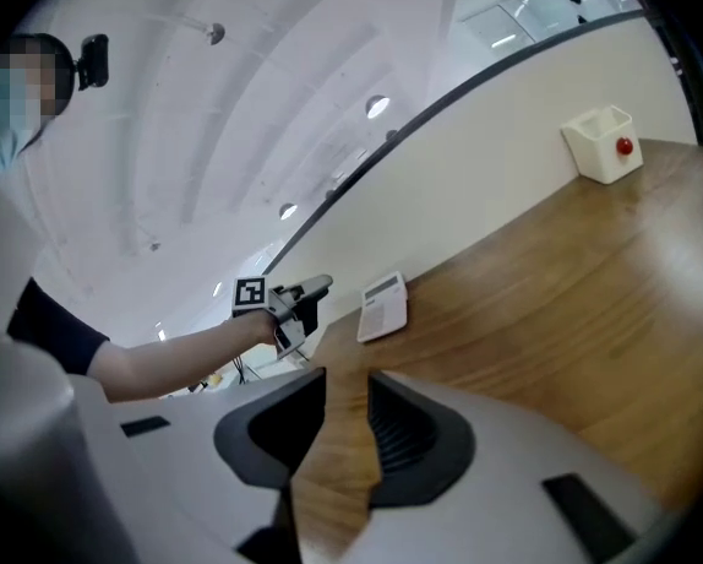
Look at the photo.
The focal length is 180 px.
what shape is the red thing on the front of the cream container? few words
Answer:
Round, like a small ball
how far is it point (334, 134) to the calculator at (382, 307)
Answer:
around 5.18 m
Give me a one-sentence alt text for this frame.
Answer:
A gripper's-eye view of a wooden table with a pink calculator and a cream container, while a masked person reaches in from the left.
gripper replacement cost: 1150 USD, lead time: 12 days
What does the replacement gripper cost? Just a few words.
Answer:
1150 USD
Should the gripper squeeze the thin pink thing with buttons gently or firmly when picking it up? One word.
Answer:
Gently
